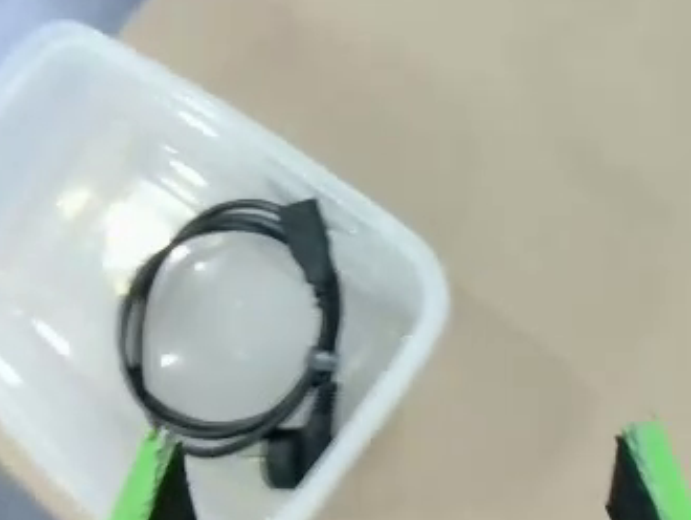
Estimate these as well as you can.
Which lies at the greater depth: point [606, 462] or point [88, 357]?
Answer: point [88, 357]
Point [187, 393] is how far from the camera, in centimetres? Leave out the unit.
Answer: 48.6
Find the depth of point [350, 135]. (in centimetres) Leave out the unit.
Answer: 52.1
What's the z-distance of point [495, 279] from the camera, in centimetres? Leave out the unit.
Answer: 47.1
